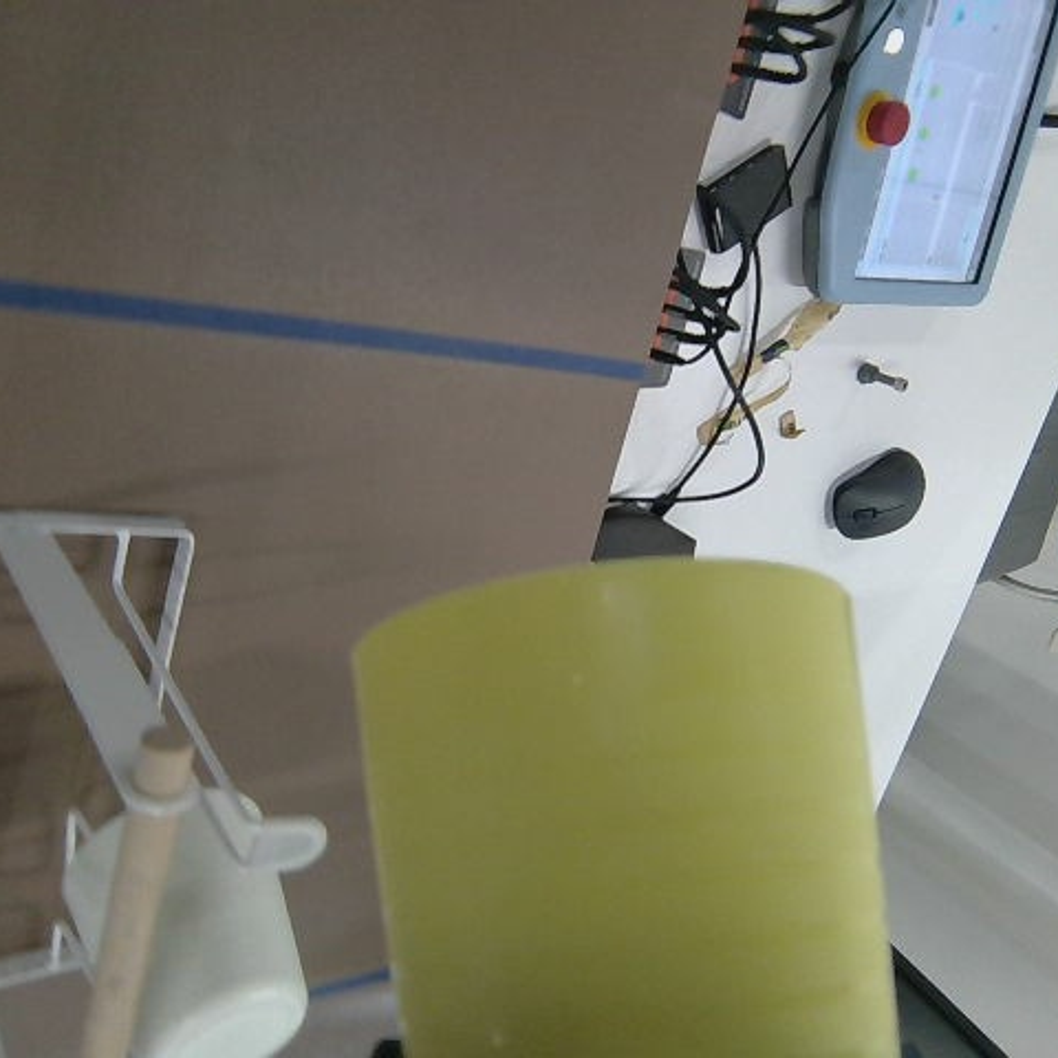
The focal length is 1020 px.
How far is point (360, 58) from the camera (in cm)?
39.1
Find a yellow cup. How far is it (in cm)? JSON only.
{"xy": [616, 761], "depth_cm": 10.9}
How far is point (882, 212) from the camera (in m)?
0.73
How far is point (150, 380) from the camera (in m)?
0.39
